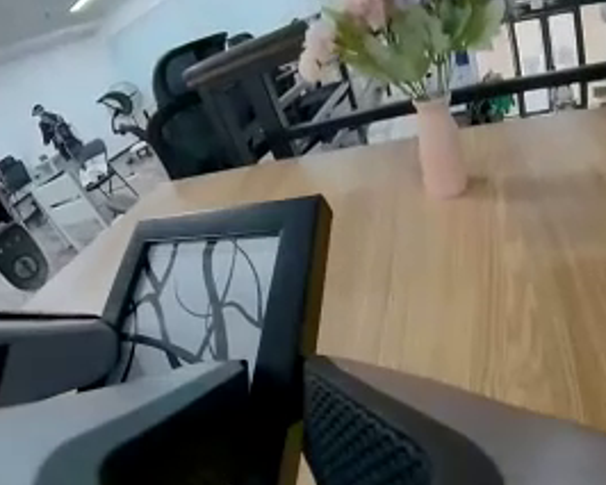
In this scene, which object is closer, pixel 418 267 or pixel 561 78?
pixel 418 267

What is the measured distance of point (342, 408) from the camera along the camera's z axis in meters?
0.090

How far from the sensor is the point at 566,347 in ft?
0.744

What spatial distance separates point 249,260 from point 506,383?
21.7 centimetres

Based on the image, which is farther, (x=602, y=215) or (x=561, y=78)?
(x=561, y=78)

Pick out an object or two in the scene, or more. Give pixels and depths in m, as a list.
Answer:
- small pink vase (438, 149): 0.396 m

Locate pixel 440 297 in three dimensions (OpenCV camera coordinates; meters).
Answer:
(0.128, 0.053, 0.312)

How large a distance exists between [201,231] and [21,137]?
6.021 meters

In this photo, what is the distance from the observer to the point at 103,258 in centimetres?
64.3

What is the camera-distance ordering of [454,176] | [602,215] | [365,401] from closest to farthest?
[365,401] → [602,215] → [454,176]

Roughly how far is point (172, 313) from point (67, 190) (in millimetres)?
1538

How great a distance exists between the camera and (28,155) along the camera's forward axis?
13.992 feet

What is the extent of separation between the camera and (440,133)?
1.258ft

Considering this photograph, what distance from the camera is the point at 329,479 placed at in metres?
0.094

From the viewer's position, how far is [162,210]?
0.747 metres

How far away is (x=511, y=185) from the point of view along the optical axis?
0.394 metres

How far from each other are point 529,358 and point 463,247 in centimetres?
14.2

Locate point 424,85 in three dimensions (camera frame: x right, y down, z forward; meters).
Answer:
(0.143, -0.177, 0.357)
